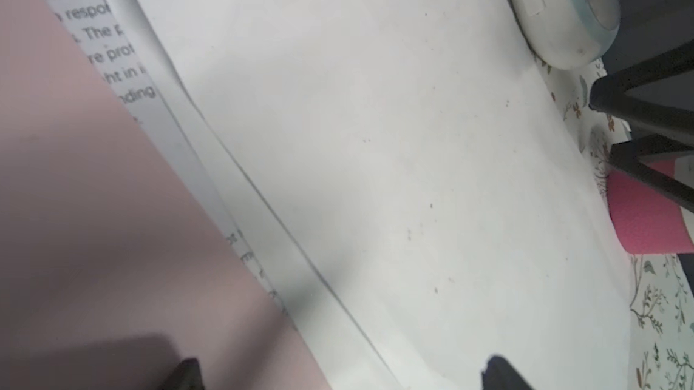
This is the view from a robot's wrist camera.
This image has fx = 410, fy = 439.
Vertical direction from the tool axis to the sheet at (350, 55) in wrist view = Up.
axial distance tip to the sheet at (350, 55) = 9.4 cm.
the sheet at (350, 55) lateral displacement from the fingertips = Right: 0.5 cm.
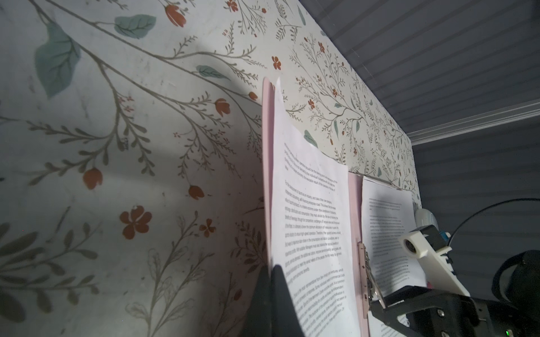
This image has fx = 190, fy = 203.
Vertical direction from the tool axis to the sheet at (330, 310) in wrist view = Down.
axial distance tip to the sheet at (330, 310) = 4.8 cm.
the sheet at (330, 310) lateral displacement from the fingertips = Right: 6.2 cm.
